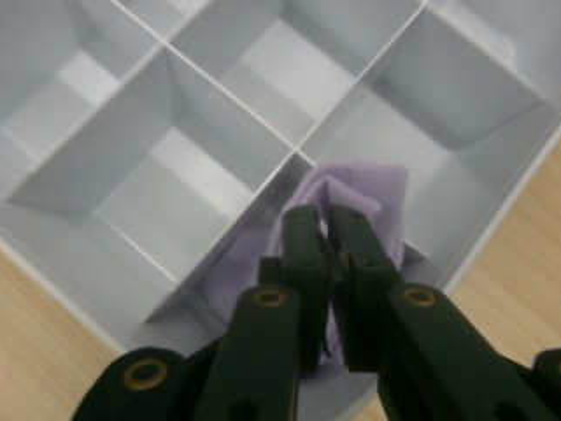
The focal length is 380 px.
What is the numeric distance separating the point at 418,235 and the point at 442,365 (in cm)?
11.1

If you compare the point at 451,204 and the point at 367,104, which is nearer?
the point at 451,204

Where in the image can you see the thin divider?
(265,186)

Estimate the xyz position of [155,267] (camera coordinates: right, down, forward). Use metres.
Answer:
(-0.058, 0.026, 0.175)

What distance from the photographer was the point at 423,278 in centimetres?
12.1

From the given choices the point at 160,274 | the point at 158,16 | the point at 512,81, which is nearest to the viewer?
the point at 512,81

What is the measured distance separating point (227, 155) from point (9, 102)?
104 millimetres

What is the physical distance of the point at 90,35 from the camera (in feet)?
0.620

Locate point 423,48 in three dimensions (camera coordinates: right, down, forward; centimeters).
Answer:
(6.1, -6.9, 16.1)

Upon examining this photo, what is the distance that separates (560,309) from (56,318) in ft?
0.800

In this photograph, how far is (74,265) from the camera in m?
0.123

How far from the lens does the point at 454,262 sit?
0.362 ft

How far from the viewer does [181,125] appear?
186mm

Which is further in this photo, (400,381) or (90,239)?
(90,239)

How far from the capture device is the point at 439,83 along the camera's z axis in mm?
171

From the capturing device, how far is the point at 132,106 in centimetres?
14.7

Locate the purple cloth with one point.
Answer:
(362,197)

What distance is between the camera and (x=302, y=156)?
0.118 meters

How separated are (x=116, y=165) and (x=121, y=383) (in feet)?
0.428

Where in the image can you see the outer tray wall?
[530,176]
